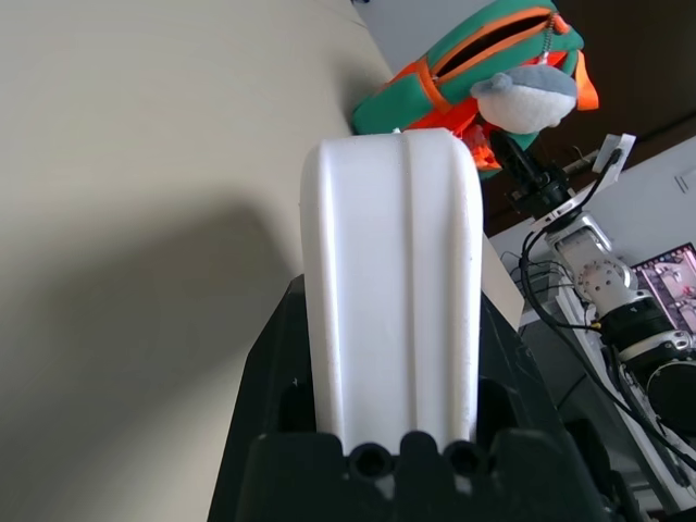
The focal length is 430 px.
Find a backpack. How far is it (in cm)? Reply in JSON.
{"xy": [511, 33], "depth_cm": 45.7}
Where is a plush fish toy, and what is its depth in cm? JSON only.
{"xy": [527, 98], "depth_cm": 40.8}
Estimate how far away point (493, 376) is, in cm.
7.8
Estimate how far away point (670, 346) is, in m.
0.485
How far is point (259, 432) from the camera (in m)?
0.071
